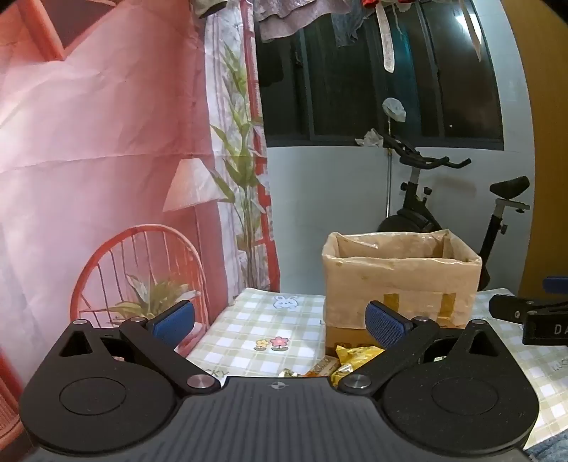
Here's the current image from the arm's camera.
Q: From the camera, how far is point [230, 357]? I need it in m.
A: 0.537
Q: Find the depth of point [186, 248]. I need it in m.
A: 0.620
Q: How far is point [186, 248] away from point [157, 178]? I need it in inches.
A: 7.4
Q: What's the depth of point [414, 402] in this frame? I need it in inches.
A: 1.8
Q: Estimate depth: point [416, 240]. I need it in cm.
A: 56.8
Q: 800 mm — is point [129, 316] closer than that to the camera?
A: Yes
